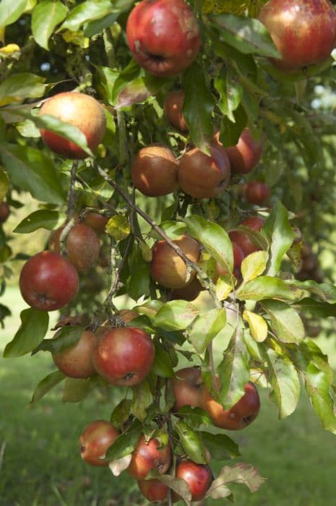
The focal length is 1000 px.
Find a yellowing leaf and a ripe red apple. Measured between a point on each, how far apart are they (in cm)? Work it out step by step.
Yellowing leaf: pixel (256, 325), depth ~ 108.3 cm
Ripe red apple: pixel (76, 118), depth ~ 103.6 cm
Gap in the image plane ~ 28.8 cm
Depth gap = 108.3 - 103.6 = 4.7 cm
Distance = sqrt(gap in the image plane**2 + depth gap**2) = sqrt(28.8**2 + 4.7**2) = 29.2 cm
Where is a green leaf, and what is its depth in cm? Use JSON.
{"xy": [198, 106], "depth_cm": 107.0}
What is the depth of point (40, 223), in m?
1.15
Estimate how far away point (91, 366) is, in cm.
114.4
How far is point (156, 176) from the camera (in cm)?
119.3
